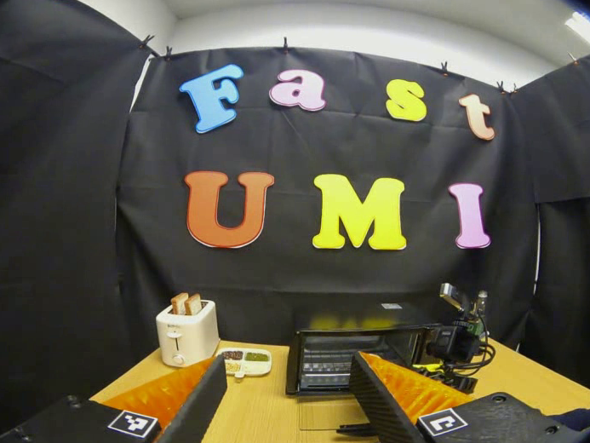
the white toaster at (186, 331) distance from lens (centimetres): 53
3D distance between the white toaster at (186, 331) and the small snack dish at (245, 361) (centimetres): 17
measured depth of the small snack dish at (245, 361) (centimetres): 57
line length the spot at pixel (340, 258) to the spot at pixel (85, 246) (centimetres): 84
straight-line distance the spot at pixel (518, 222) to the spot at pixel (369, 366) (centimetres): 112
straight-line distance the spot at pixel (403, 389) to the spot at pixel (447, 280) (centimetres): 94
